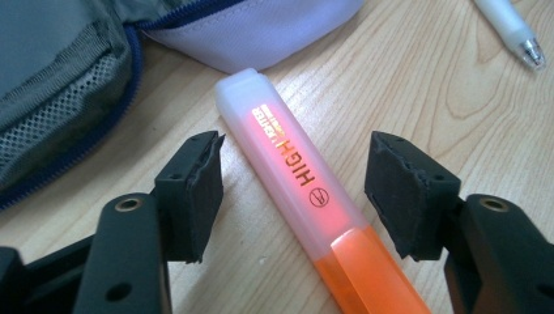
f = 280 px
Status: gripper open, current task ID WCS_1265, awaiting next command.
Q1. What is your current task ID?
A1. My current task ID is WCS_1265.

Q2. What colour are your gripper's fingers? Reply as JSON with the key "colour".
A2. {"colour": "black"}

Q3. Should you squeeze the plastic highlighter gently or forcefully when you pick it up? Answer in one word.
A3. Gently

Q4. Estimate how far from the lens the orange highlighter @ x=307, y=209 is. Answer in a sentence.
A4. Along the camera's viewing axis, the orange highlighter @ x=307, y=209 is 9.9 cm out.

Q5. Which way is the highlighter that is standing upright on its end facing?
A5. The highlighter isn't standing upright; it is lying flat on the table.

